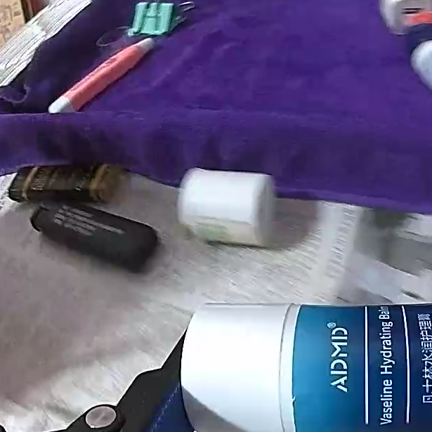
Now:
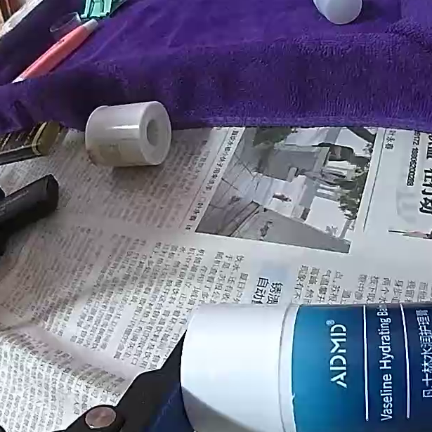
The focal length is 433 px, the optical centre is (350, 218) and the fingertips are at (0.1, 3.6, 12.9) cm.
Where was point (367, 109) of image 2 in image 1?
out of view
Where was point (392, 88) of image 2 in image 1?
out of view
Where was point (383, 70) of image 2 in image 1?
out of view
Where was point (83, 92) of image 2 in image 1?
[159, 138]
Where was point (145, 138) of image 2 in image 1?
[256, 219]
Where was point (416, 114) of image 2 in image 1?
out of view
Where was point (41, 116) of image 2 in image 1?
[101, 155]
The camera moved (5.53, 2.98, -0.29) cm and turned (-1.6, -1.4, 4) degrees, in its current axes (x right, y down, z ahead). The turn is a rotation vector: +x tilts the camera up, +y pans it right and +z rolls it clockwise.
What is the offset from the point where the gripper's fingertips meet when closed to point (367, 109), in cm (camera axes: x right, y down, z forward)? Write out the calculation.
In image 1: out of view, so can't triangulate
Estimated depth ≈ 16.9 cm
Right of the camera ≈ 0.7 cm
Down from the camera ≈ -4.4 cm
From the fingertips = (right, down, depth) - fingertips = (0.7, -4.4, 16.9) - (0.1, 3.6, 12.9) = (0.6, -8.0, 4.0) cm
Is that point where the fingertips would close? no
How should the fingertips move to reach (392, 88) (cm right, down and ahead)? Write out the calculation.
In image 1: out of view, so can't triangulate
Estimated depth ≈ 16.0 cm
Right of the camera ≈ 1.6 cm
Down from the camera ≈ -5.0 cm
From the fingertips = (right, down, depth) - fingertips = (1.6, -5.0, 16.0) - (0.1, 3.6, 12.9) = (1.5, -8.6, 3.1) cm
Is that point where the fingertips would close? no
